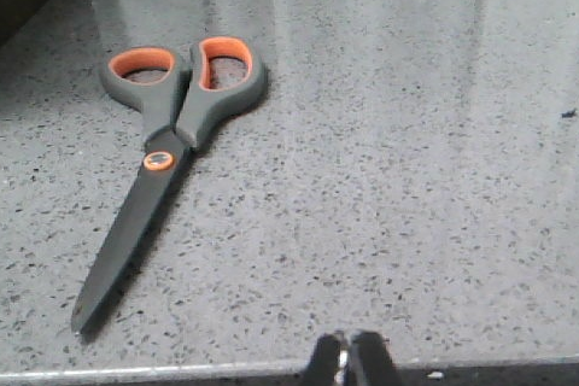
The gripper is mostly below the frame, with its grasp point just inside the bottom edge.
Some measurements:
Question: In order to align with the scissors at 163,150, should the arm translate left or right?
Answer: left

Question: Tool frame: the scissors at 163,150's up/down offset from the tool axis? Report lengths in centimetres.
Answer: up by 1.2 centimetres

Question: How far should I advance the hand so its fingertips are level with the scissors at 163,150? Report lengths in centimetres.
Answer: 13.3 centimetres

